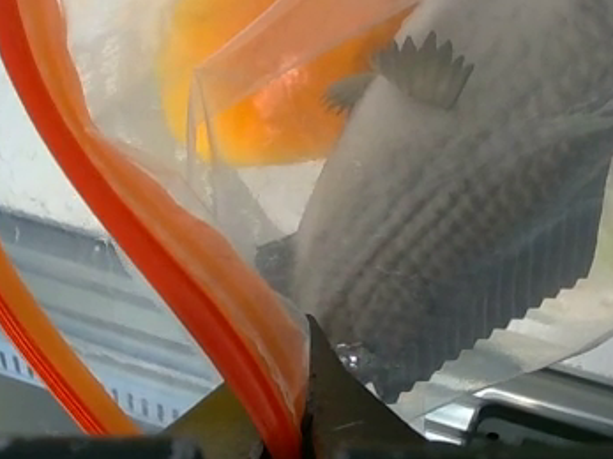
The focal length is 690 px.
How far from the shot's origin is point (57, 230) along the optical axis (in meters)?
0.413

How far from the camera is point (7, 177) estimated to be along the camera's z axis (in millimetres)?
398

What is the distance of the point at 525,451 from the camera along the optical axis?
1.37 inches

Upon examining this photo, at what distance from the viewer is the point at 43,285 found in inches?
17.46

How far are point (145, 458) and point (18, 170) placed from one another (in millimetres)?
394

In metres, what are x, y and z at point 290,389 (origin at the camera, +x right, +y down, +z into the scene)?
(-0.003, 0.023, 0.101)

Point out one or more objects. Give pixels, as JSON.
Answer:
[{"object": "zipper", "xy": [147, 233]}, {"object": "grey fish", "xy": [483, 163]}]

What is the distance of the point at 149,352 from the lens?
454 millimetres

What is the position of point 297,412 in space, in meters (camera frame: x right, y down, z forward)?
(-0.002, 0.024, 0.092)

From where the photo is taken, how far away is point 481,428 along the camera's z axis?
14.62 inches

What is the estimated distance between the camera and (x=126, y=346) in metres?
0.457

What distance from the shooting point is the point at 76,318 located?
454mm
